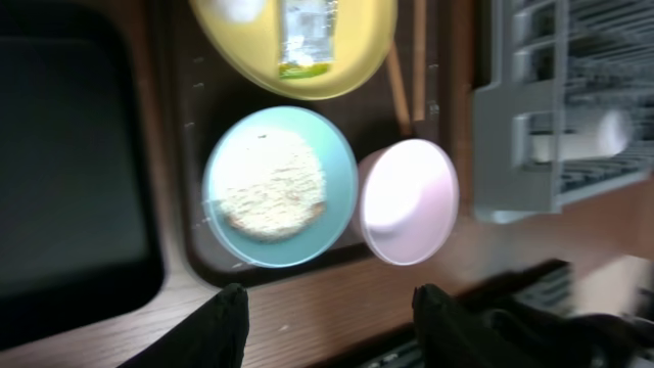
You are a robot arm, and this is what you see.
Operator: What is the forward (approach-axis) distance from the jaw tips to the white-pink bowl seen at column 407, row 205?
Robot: Around 24.3 cm.
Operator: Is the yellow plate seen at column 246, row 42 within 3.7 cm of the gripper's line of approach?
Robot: Nope.
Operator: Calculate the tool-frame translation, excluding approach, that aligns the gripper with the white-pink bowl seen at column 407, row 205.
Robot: Right by 8.5 cm, down by 10.7 cm.
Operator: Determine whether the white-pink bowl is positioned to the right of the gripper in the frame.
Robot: Yep.
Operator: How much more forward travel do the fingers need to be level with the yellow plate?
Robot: Around 21.2 cm.
